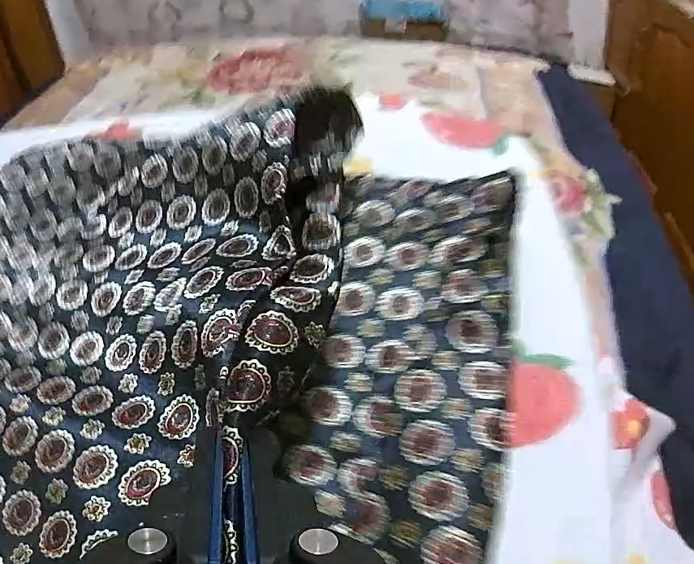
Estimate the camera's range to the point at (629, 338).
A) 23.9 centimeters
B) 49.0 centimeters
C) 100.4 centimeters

B

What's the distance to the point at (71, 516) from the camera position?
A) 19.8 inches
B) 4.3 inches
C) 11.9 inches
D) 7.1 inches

B

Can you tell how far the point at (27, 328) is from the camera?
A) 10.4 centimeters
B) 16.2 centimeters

B

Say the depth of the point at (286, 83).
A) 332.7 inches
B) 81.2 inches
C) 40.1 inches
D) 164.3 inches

C

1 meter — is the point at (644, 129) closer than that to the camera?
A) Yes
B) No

B

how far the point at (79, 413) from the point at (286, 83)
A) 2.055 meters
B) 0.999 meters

B

